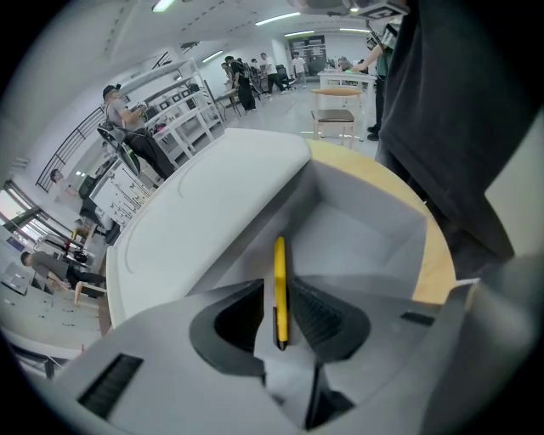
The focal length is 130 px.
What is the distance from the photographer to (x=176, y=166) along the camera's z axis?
204.6 centimetres

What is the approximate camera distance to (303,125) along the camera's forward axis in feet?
6.549

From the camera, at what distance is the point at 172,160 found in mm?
2016

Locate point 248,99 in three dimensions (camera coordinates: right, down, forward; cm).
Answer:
(-67.2, -311.3, 267.1)

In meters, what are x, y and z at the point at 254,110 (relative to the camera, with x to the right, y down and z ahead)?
(-0.550, -3.036, 2.998)

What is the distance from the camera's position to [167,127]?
125.4 centimetres

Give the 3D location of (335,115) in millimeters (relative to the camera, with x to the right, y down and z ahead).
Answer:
(567, -947, 940)

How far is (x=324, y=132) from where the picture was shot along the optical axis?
1.475 meters

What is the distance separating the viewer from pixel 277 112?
8.390 feet

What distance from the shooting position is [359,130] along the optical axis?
142.6 cm

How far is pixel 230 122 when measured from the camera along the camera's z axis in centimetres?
276.9

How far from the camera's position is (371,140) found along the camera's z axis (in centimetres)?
134.7
